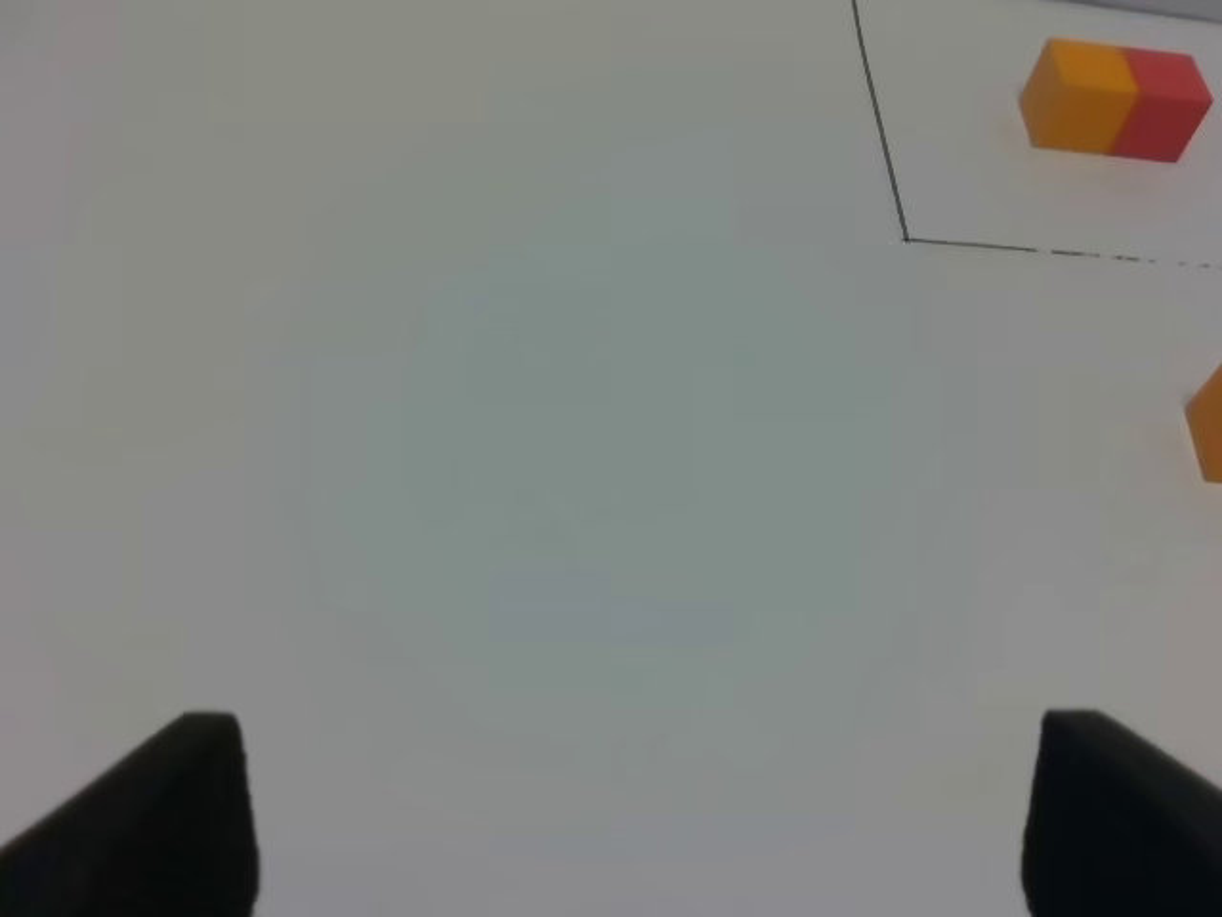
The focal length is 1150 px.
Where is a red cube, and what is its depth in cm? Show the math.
Location: (1173, 104)
Edges: (1157, 161), (1170, 53)
Size in the image = √((1170 - 1157)² + (161 - 53)²) = 109 px
True size ≈ 5.5 cm
Distance = focal length · true size / size in the image = 1150 · 5.5 / 109 = 58.0 cm
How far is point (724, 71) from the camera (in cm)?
60.1
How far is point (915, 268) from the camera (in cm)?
52.8
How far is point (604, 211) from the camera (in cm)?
52.4
